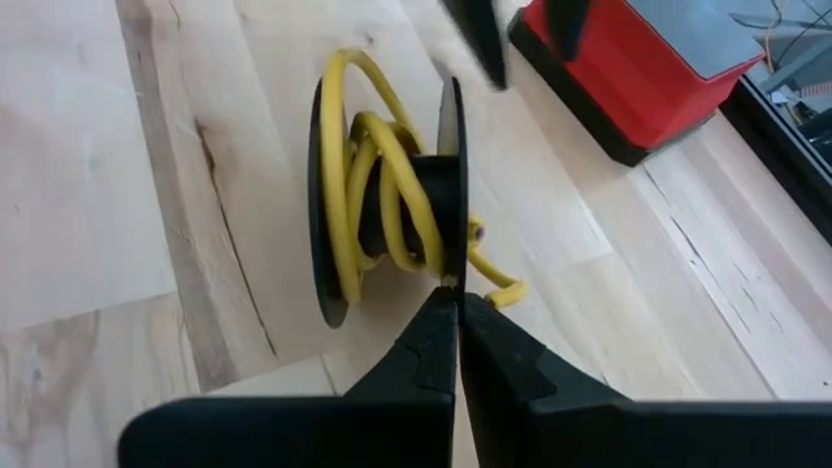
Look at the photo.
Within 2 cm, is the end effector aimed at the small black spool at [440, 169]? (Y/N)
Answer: N.
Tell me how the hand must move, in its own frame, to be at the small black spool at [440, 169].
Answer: Left by 0.5 cm / up by 3.2 cm / forward by 1.7 cm.
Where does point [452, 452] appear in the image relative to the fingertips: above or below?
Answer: Below.
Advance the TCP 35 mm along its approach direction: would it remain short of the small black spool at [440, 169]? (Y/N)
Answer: N.
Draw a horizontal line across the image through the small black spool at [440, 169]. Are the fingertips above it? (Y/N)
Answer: N.
